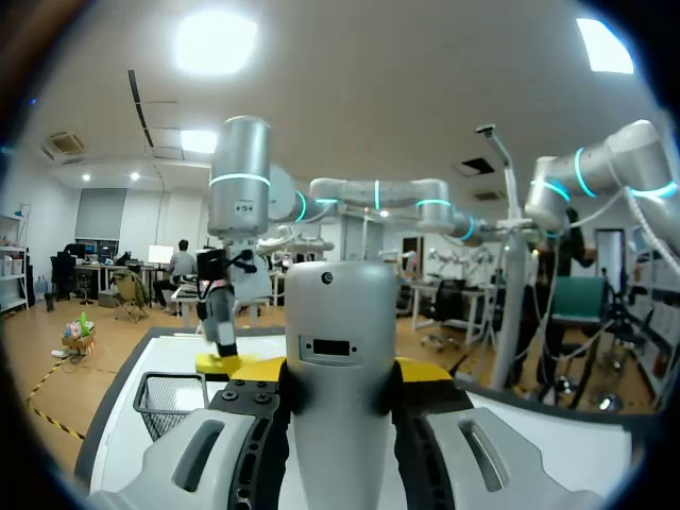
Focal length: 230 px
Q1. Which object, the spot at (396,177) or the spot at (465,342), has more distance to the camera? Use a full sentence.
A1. Of the spot at (396,177) and the spot at (465,342), the one sitting further away is the spot at (396,177).

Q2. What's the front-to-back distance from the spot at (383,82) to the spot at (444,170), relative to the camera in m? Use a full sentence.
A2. Relative to the spot at (383,82), the spot at (444,170) is further back by 1.62m.

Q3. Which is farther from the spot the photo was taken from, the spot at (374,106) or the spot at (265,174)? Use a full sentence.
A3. Of the spot at (374,106) and the spot at (265,174), the camera is farther from the spot at (374,106).

